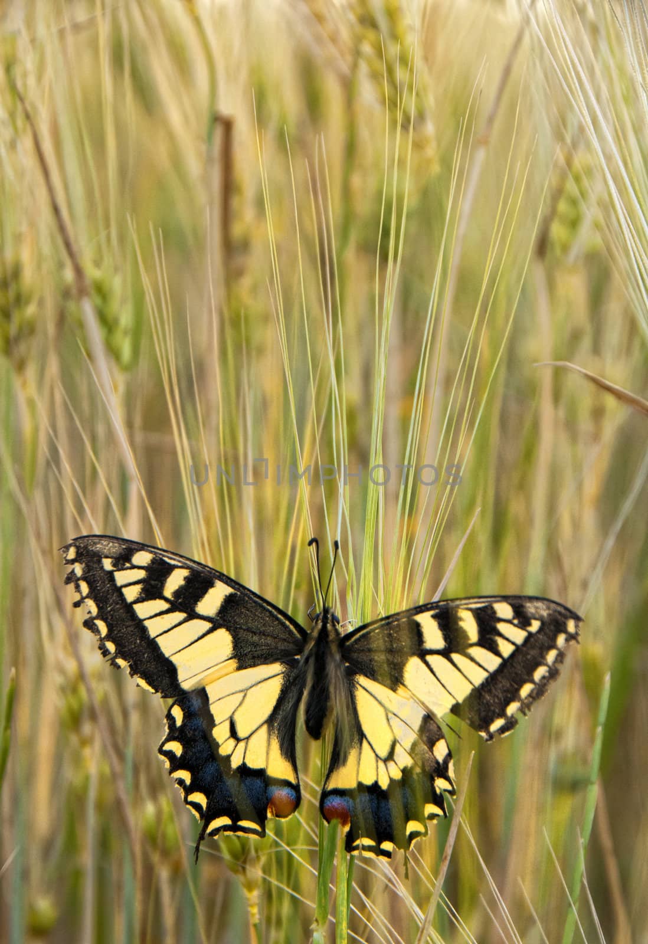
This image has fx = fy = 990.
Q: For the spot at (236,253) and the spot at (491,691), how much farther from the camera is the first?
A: 30 millimetres
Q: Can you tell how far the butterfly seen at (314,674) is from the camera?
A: 144 millimetres
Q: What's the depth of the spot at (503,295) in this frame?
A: 165 millimetres
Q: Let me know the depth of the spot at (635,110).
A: 154 millimetres
